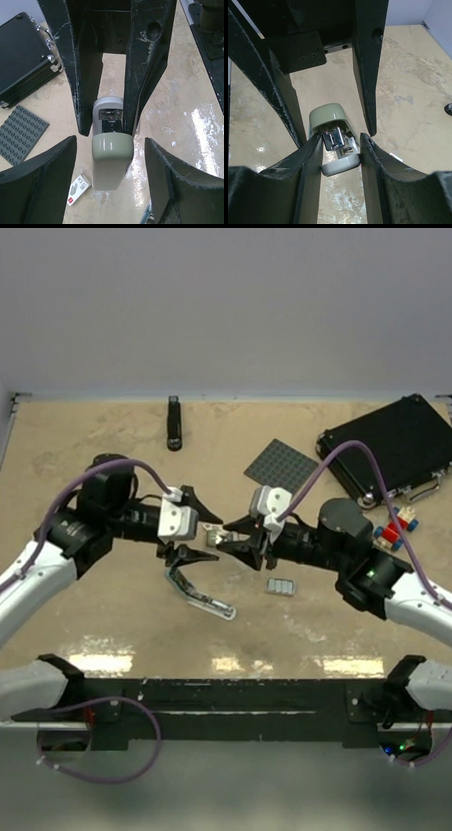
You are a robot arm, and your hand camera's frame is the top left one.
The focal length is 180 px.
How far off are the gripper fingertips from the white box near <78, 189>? 0.252 m away.
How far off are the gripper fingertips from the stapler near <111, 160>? 0.032 m away.
